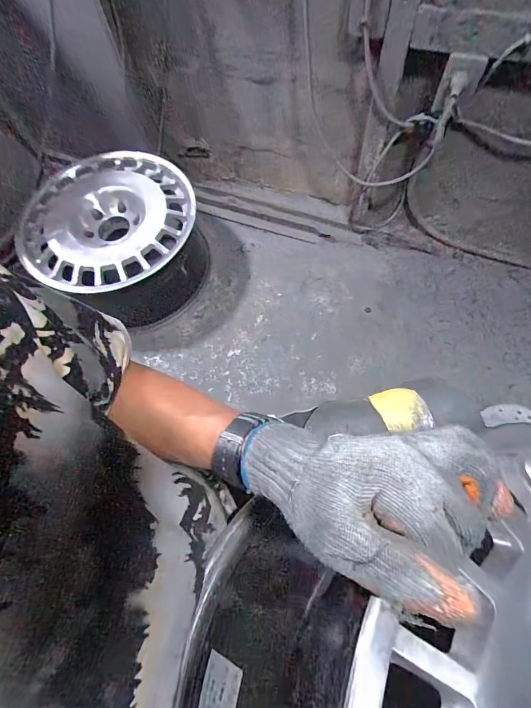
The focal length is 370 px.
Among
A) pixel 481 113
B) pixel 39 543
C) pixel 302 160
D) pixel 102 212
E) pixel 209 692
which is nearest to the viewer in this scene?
pixel 39 543

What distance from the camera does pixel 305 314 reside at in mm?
1144

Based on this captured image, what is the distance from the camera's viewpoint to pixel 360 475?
21.0cm

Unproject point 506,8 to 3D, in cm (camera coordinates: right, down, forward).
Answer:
(37.8, -54.1, 58.4)

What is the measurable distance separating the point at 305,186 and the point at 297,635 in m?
1.215

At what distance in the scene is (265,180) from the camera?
1.282 m

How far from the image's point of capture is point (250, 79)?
0.946m

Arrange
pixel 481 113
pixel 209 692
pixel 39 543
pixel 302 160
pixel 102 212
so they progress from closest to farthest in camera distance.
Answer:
pixel 39 543 → pixel 209 692 → pixel 481 113 → pixel 102 212 → pixel 302 160

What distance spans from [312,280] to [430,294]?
0.355 metres

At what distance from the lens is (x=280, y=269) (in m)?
1.202

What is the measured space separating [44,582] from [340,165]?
119.6 centimetres

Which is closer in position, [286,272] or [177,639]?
[177,639]

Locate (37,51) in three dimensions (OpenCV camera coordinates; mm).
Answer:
(-619, -824, 1013)

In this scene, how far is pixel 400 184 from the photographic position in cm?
98.8

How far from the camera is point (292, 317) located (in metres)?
1.137

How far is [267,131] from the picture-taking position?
1116 mm

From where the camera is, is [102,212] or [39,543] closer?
[39,543]

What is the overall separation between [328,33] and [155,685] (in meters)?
1.061

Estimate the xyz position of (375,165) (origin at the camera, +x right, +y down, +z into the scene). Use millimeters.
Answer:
(292, -501, 991)

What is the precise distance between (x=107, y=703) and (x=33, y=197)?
44.78 inches

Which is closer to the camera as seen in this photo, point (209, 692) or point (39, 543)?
point (39, 543)

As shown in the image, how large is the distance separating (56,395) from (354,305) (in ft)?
3.287

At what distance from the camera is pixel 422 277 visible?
1.120 meters
